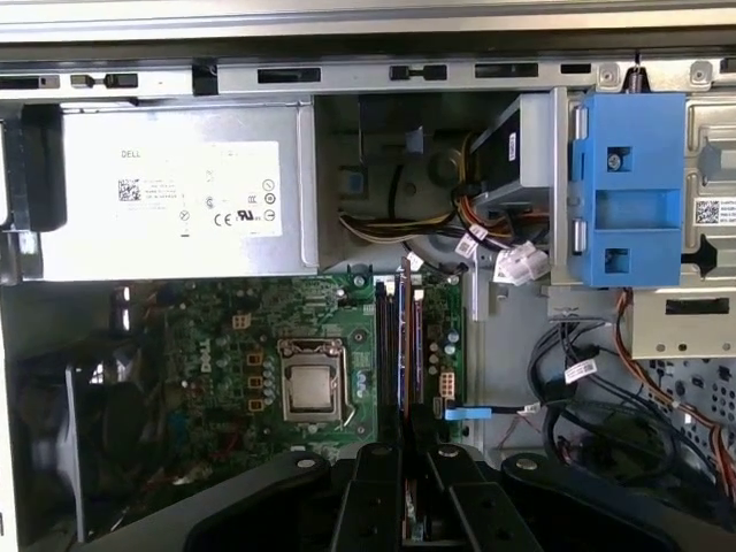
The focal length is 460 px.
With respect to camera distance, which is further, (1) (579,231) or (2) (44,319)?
(2) (44,319)

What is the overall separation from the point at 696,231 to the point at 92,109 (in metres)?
0.276

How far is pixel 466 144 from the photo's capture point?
1.032 feet

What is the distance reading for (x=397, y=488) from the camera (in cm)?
9.5

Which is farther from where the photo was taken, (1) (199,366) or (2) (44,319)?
(1) (199,366)

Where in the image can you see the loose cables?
(622, 395)

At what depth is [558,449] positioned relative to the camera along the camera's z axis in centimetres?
35.0

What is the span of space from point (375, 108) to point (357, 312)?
0.183m

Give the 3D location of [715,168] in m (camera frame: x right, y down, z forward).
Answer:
(0.152, -0.049, 0.196)

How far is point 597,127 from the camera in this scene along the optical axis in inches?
7.49

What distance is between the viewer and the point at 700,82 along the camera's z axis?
19.1 cm

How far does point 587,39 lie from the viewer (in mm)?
185

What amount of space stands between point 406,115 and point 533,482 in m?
0.159

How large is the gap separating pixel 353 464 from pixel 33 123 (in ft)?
0.662

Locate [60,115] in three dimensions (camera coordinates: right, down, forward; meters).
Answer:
(-0.139, -0.075, 0.203)

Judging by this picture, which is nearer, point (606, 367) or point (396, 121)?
point (396, 121)

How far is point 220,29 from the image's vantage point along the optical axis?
18.7cm

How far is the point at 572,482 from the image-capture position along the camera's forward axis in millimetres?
97
